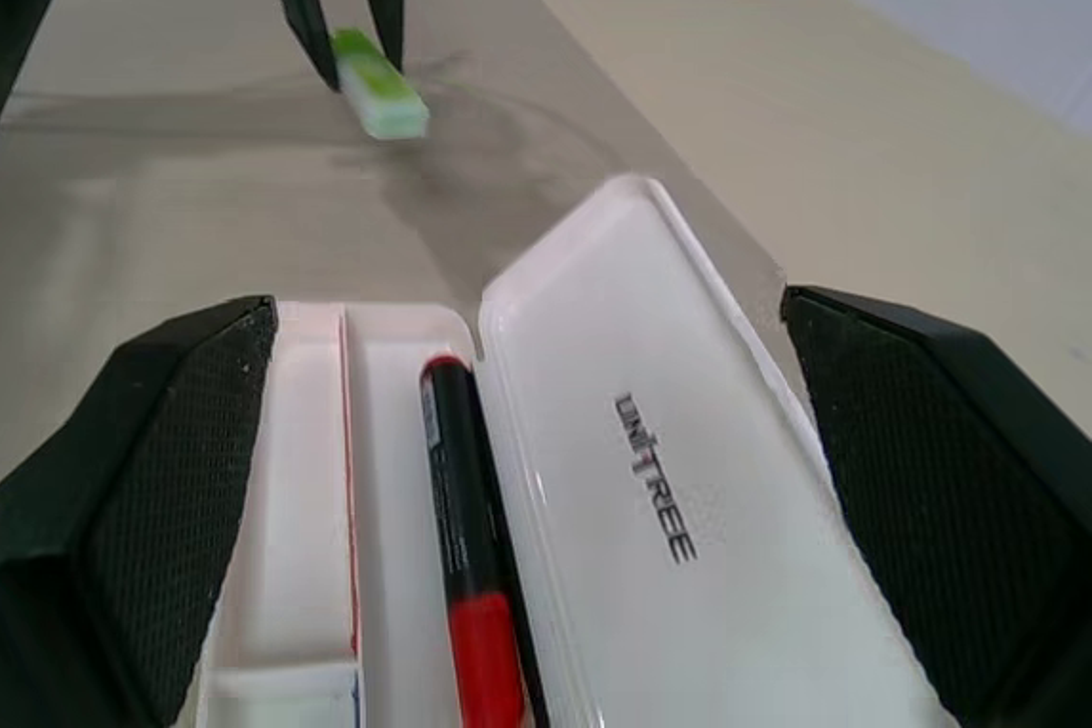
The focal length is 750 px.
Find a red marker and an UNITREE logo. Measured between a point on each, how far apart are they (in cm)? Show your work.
Red marker: at (488, 685), depth ≈ 19.0 cm
UNITREE logo: at (645, 469), depth ≈ 20.3 cm
Gap across the image ≈ 6.7 cm
Depth gap = 20.3 − 19.0 = 1.3 cm
Total distance = √(gap across the image² + depth gap²) = √(6.7² + 1.3²) = 6.8 cm
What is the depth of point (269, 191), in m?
0.365
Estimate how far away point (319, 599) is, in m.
0.217
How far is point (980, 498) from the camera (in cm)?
6.5
